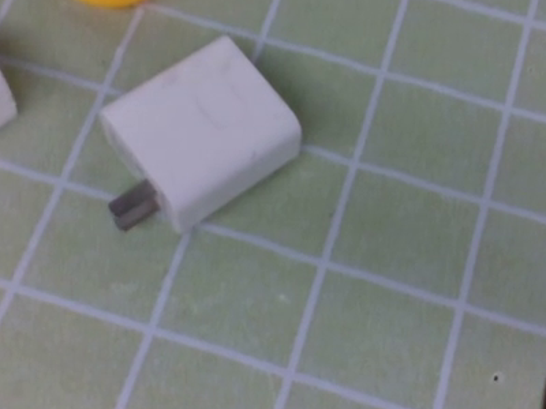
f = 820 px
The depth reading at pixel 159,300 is 28.4 centimetres.
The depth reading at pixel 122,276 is 28.7 centimetres.
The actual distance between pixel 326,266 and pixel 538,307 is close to 7.5 centimetres.
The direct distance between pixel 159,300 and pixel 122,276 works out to 1.6 centimetres.
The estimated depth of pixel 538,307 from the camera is 29.2 centimetres.
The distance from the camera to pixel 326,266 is 29.3 centimetres.
